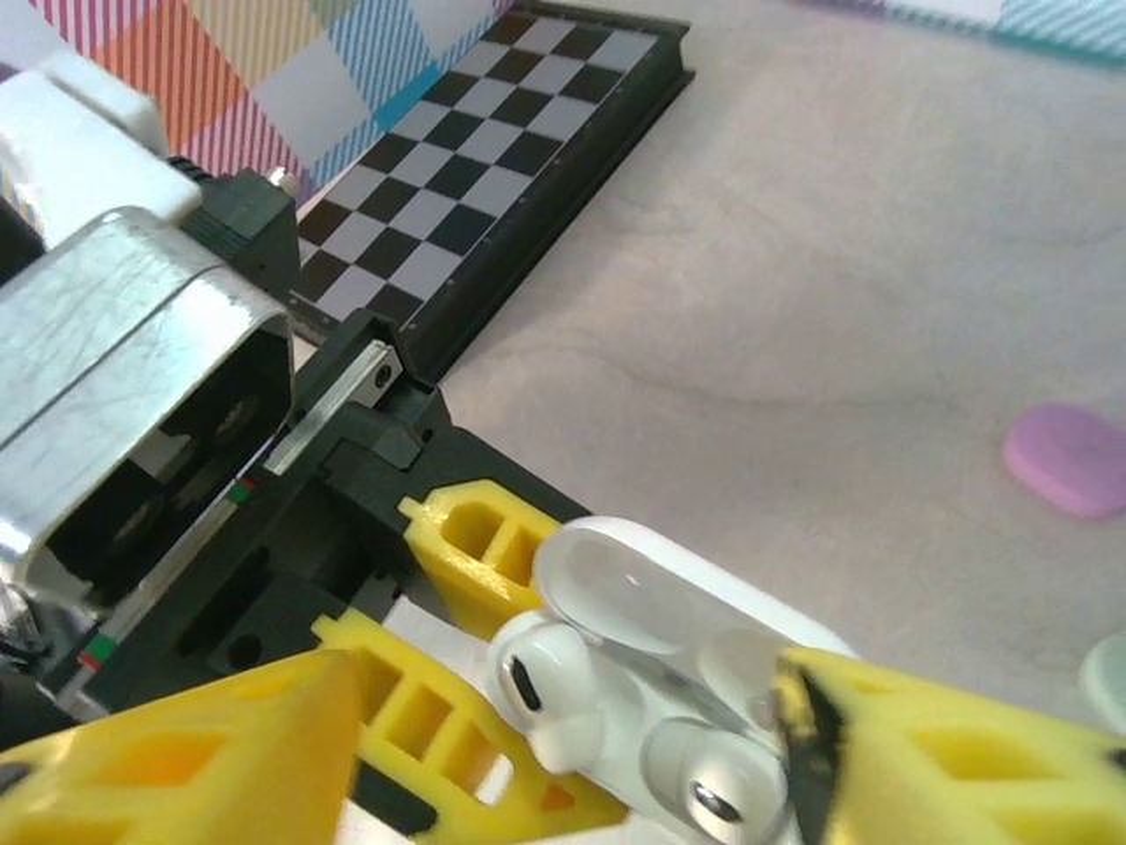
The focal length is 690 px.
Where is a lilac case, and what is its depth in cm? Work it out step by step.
Location: (1074, 458)
Opposite edges: (1064, 404), (1064, 509)
Size in the image = 509 - 404 = 105 px
True size ≈ 5.0 cm
Distance from the camera = focal length · true size / size in the image = 690 · 5.0 / 105 = 32.9 cm
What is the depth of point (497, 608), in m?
0.13
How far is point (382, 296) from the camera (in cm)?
47.0
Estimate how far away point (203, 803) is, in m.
0.06
